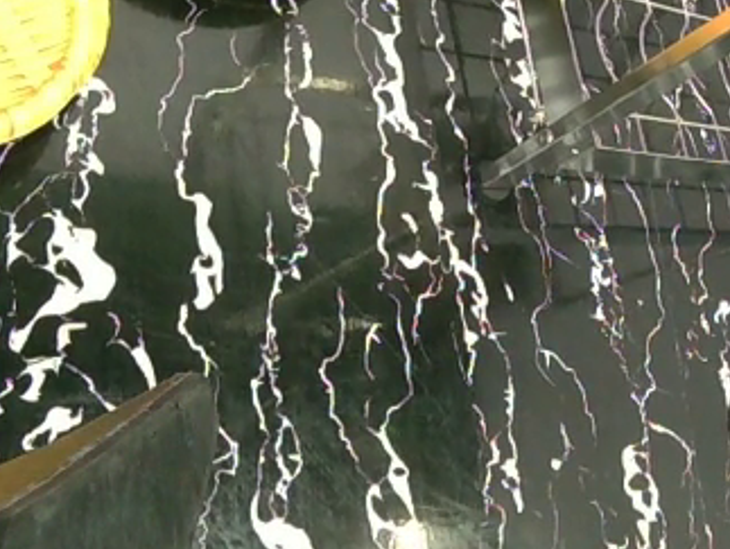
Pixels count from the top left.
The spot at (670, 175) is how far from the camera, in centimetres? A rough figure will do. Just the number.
58
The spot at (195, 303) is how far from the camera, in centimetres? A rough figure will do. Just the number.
39
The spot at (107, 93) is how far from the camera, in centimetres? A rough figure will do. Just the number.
40
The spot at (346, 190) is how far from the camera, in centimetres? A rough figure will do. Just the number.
44
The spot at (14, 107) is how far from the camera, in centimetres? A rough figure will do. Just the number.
33
